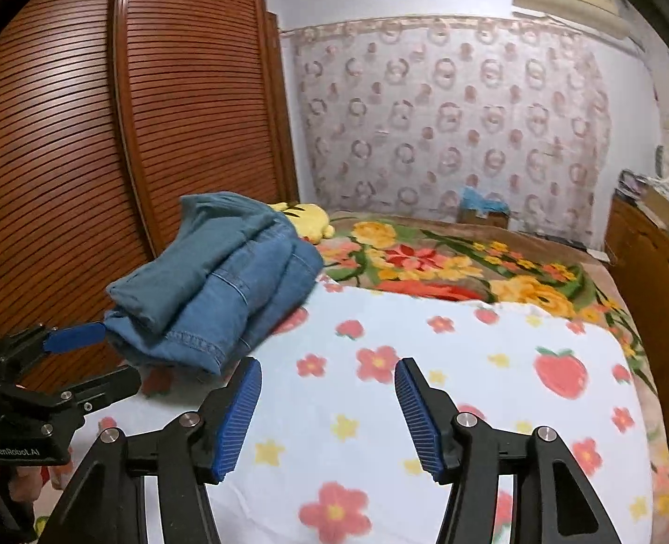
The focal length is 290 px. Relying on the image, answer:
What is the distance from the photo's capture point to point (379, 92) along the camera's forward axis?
1.722 meters

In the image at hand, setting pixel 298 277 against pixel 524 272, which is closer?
pixel 298 277

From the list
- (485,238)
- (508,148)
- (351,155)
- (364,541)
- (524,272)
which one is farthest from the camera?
(351,155)

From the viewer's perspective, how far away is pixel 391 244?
3.925 ft

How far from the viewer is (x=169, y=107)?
709 millimetres

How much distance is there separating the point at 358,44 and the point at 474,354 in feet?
7.009

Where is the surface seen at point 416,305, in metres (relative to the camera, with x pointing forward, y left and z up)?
(0.386, -0.112, -0.045)

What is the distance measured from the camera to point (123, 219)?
677 mm

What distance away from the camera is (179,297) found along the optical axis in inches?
10.54

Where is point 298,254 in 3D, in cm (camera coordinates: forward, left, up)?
(43.1, 5.3, 2.7)

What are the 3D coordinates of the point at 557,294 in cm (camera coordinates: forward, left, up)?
(79.3, -77.3, -6.1)

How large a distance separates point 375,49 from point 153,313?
211.4 cm

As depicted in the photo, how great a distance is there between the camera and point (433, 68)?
4.892 feet

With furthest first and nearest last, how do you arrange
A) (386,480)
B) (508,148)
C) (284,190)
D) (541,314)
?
1. (508,148)
2. (284,190)
3. (541,314)
4. (386,480)

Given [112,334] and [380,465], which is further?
[112,334]

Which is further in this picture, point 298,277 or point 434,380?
point 298,277

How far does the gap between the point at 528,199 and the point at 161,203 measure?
79.72 inches

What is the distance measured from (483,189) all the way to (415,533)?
200.2 centimetres

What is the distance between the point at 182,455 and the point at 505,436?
0.094 metres

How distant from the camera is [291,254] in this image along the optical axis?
16.26 inches

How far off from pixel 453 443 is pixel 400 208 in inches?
83.71

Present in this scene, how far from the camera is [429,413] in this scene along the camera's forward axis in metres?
0.080

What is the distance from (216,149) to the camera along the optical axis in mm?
928
